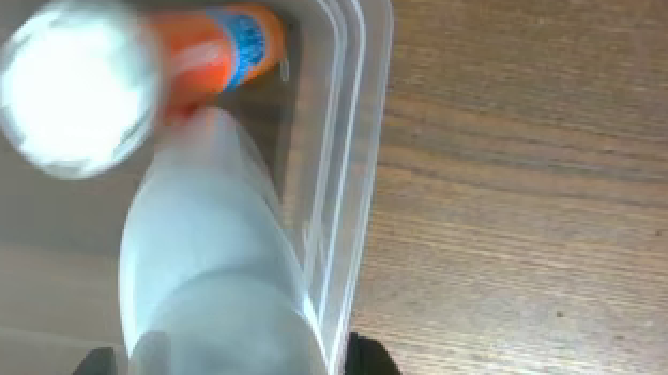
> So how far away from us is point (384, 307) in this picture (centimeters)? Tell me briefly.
29.9 centimeters from the camera.
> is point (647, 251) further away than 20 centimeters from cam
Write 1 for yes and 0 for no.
1
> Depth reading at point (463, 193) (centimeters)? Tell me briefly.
I'd estimate 29.3 centimeters.
